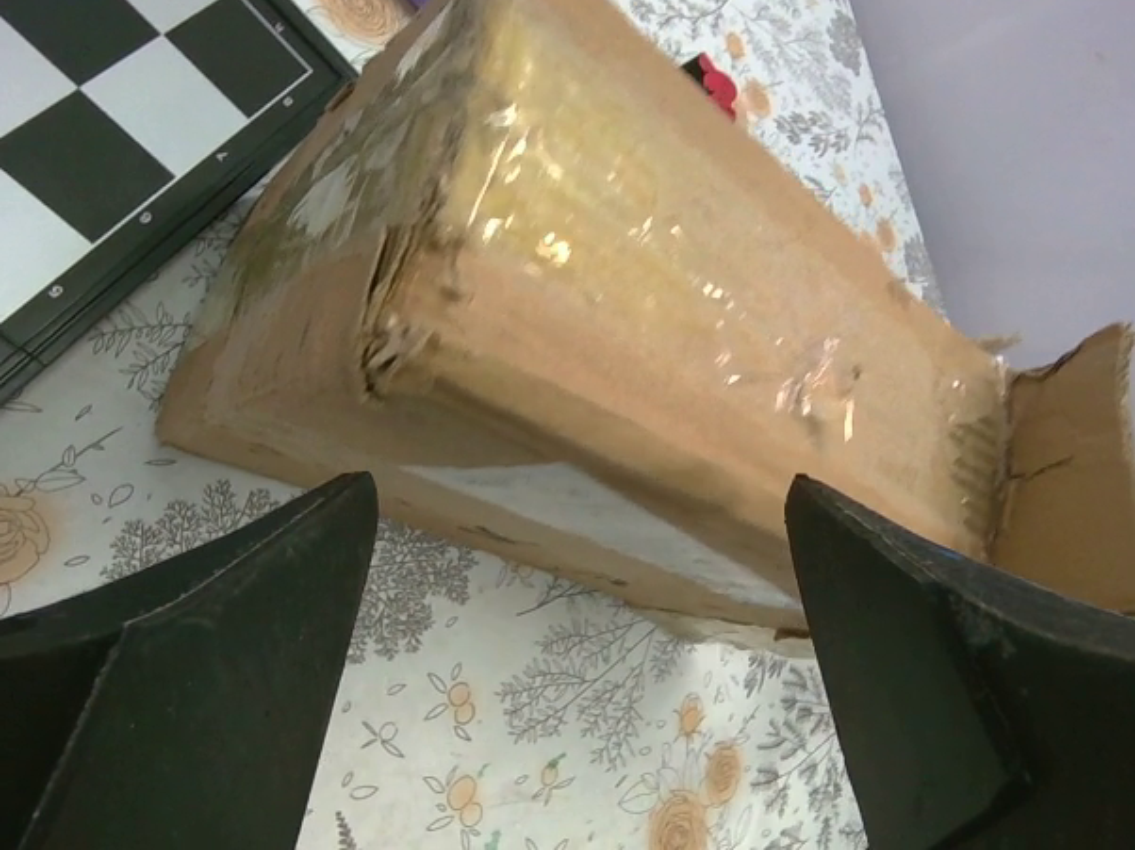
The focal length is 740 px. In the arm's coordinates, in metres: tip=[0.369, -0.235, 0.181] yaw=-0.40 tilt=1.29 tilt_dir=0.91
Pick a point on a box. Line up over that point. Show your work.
Box: at (530, 293)
Going straight down, the gripper lands at: (581, 493)
Gap right in the picture ~ -0.028 m
Gap up in the picture ~ 0.028 m
Picture right, in the arm's axes = (cos(yaw), sin(yaw)) = (cos(-0.40), sin(-0.40)) = (0.921, -0.389)
Picture up, in the arm's axes = (-sin(yaw), cos(yaw)) = (0.389, 0.921)
Move = gap right * picture right + gap up * picture up = -0.028 * (0.921, -0.389) + 0.028 * (0.389, 0.921) = (-0.015, 0.037) m
Goal = tip + move = (0.369, -0.235) + (-0.015, 0.037) = (0.354, -0.198) m
Distance to move = sqrt((-0.015)**2 + 0.037**2) = 0.040 m
Already lined up (within 0.02 m)? 0.040 >= 0.02, so no
